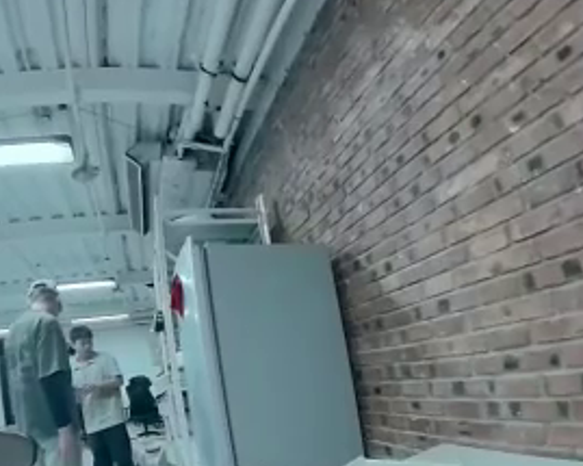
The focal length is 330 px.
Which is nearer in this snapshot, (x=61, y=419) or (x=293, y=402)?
(x=293, y=402)

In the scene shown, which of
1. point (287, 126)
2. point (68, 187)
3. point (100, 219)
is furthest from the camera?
point (100, 219)

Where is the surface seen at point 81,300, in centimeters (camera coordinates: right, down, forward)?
(-284.5, 80.1, 386.1)

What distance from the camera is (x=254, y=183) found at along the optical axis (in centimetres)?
222.9

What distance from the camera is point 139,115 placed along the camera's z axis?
2265mm

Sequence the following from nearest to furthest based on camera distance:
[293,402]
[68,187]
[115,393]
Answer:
[293,402] → [115,393] → [68,187]

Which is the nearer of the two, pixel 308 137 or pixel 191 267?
pixel 191 267

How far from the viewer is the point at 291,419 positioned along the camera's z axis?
0.953 meters

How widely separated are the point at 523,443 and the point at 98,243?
4314 millimetres

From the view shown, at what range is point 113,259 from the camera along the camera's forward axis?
406.6cm

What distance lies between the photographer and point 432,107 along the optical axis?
925 mm

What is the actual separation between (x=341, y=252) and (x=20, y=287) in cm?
492.1

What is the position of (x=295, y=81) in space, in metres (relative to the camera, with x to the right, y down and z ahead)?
(0.028, -0.780, 1.683)

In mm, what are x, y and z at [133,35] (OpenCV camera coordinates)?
(-860, -1165, 1698)

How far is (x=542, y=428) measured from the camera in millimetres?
557

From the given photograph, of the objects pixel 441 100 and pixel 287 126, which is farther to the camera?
pixel 287 126

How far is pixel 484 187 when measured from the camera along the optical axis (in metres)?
0.776

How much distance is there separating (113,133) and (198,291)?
1.945 meters

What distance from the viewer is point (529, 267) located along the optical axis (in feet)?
2.154

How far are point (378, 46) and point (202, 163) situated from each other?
1619mm

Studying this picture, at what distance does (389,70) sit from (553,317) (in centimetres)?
88.7

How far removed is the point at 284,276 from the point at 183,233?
876mm

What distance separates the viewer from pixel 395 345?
102.5cm
